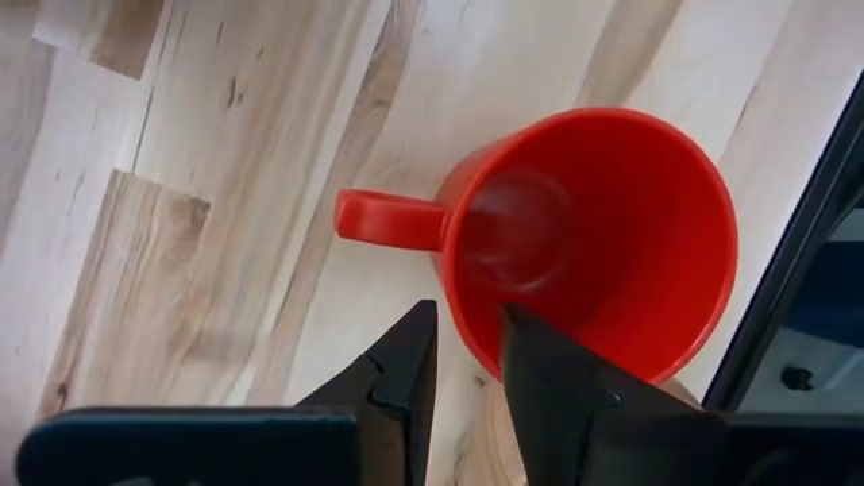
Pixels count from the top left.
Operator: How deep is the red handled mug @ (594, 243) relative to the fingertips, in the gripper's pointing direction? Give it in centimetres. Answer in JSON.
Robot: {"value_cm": 7.6}
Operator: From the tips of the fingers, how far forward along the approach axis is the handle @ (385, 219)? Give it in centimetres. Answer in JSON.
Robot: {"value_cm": 2.3}
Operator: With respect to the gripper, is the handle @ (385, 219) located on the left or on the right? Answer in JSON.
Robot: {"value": "left"}
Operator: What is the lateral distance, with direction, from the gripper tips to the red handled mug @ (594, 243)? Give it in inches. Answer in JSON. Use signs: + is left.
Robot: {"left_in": -2.2}
